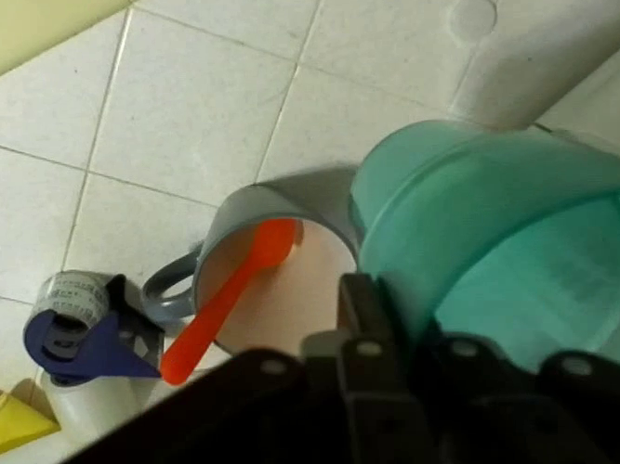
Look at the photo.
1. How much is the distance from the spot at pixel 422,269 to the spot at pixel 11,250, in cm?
~37.7 centimetres
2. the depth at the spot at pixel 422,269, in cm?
~14.7 centimetres
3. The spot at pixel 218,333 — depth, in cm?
~39.1 centimetres
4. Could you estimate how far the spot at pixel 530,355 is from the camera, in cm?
~20.1 centimetres
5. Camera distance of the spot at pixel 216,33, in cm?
~41.9 centimetres
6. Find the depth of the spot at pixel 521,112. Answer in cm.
~48.1 centimetres
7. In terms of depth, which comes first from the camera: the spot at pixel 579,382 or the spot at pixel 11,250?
the spot at pixel 579,382
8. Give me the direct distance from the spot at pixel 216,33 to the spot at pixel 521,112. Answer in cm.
~21.4 centimetres
